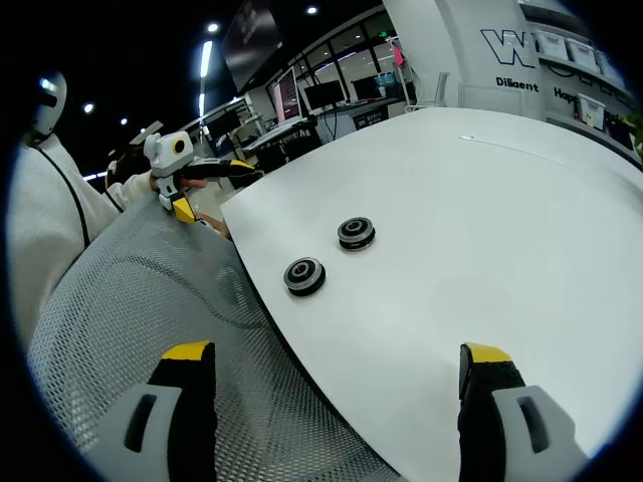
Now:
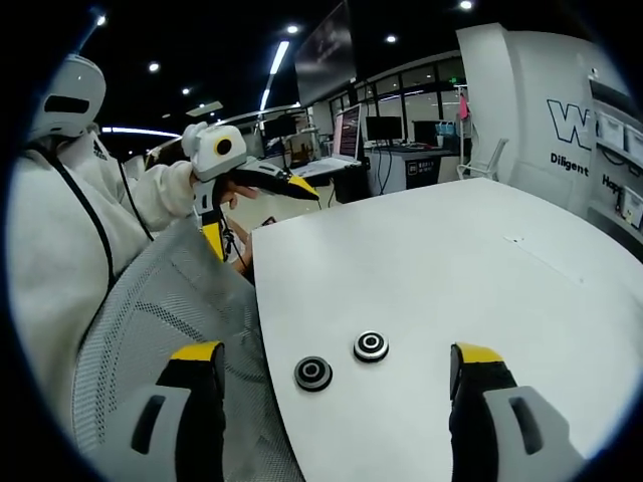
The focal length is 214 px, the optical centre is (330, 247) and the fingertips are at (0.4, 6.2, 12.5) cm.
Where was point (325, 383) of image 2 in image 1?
[318, 280]
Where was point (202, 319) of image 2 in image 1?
[182, 265]
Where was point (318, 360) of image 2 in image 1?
[307, 260]
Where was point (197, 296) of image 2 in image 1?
[173, 250]
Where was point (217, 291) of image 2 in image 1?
[193, 244]
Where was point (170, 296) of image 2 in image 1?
[147, 250]
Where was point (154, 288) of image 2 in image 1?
[130, 246]
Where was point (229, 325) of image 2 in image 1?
[210, 268]
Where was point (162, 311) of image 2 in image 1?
[140, 259]
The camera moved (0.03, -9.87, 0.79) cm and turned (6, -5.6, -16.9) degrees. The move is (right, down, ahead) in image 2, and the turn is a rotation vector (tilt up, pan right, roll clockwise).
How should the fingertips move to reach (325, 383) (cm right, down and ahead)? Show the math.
Same point in image 1: (318, 280)
Lens distortion: too large to triangulate
Depth ≈ 20.5 cm
Right of the camera ≈ -0.6 cm
Down from the camera ≈ 15.3 cm
From the fingertips = (right, down, depth) − fingertips = (-0.6, 15.3, 20.5) − (0.4, 6.2, 12.5) = (-1.0, 9.1, 8.0) cm
Would the fingertips close on that exact spot? no
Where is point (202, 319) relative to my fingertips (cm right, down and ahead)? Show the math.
Same point in image 1: (182, 265)
Lens distortion: too large to triangulate
Depth ≈ 23.0 cm
Right of the camera ≈ -16.7 cm
Down from the camera ≈ 9.4 cm
From the fingertips = (right, down, depth) − fingertips = (-16.7, 9.4, 23.0) − (0.4, 6.2, 12.5) = (-17.1, 3.2, 10.5) cm
Would the fingertips close on that exact spot? no
